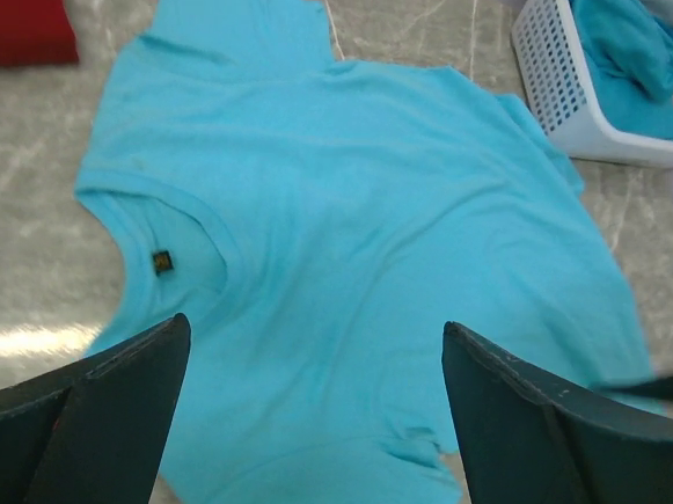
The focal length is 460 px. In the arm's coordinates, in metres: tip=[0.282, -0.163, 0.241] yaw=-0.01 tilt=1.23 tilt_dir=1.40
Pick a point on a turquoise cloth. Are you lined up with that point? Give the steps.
Turquoise cloth: pixel (339, 207)
Going straight down, the gripper lands at: (197, 382)
Error right in the image ≈ 0.115 m
Error up in the image ≈ 0.169 m
Image right, in the arm's axes = (cos(yaw), sin(yaw)) = (cos(-0.01), sin(-0.01)) = (1.000, -0.010)
Image up, in the arm's axes = (-sin(yaw), cos(yaw)) = (0.010, 1.000)
Move = error right × image right + error up × image up = 0.115 × (1.000, -0.010) + 0.169 × (0.010, 1.000) = (0.117, 0.168) m
New position = tip + move = (0.282, -0.163) + (0.117, 0.168) = (0.399, 0.005) m
Distance to move = √(0.117² + 0.168²) = 0.205 m
Lined up (within 0.02 m)? 0.205 ≥ 0.02, so no
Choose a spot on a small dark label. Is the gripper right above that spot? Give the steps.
Small dark label: pixel (162, 260)
Going straight down, the gripper lands at: (197, 382)
Error right in the image ≈ -0.037 m
Error up in the image ≈ 0.090 m
Image right, in the arm's axes = (cos(yaw), sin(yaw)) = (cos(-0.01), sin(-0.01)) = (1.000, -0.010)
Image up, in the arm's axes = (-sin(yaw), cos(yaw)) = (0.010, 1.000)
Move = error right × image right + error up × image up = -0.037 × (1.000, -0.010) + 0.090 × (0.010, 1.000) = (-0.036, 0.090) m
New position = tip + move = (0.282, -0.163) + (-0.036, 0.090) = (0.246, -0.073) m
Distance to move = √((-0.036)² + 0.090²) = 0.097 m
Lined up (within 0.02 m)? 0.097 ≥ 0.02, so no
